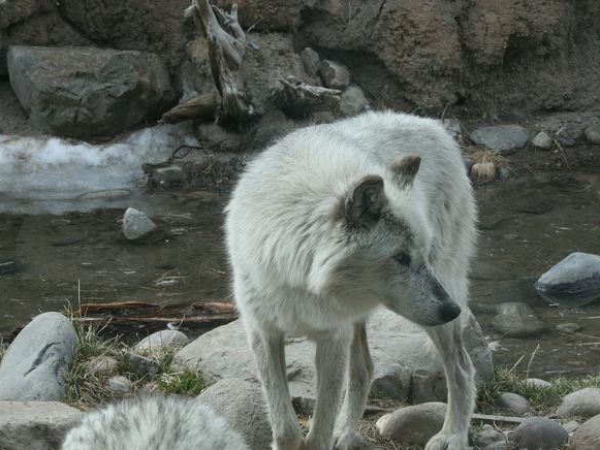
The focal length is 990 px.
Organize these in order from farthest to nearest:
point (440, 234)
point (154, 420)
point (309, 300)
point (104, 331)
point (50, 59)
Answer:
point (50, 59), point (104, 331), point (440, 234), point (309, 300), point (154, 420)

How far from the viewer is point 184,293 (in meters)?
8.82

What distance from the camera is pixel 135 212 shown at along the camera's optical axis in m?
10.5

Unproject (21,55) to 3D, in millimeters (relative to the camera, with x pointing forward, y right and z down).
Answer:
(12468, -3517, -2143)

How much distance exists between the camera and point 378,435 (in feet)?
18.1

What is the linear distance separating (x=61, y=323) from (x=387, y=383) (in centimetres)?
203

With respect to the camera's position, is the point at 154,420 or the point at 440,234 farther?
the point at 440,234

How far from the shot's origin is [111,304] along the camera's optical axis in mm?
7821

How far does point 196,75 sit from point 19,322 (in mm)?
5816

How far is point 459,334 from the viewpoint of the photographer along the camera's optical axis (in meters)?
5.51

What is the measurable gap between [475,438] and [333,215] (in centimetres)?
179

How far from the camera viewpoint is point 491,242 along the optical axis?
1039 cm

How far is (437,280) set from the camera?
4542 millimetres

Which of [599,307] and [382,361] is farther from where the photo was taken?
[599,307]

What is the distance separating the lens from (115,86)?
12378 millimetres

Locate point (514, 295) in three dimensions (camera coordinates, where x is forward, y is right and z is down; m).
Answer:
(8.86, 1.91, 0.63)

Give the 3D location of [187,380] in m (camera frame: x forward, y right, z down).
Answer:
(5.85, -0.66, 0.92)

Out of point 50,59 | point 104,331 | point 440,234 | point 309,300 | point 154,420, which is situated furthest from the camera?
point 50,59

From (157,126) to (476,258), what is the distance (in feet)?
15.9

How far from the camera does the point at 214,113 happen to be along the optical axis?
12.5 metres

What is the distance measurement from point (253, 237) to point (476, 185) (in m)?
8.04

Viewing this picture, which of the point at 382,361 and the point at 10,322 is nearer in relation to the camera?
the point at 382,361

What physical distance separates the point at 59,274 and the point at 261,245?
509 cm
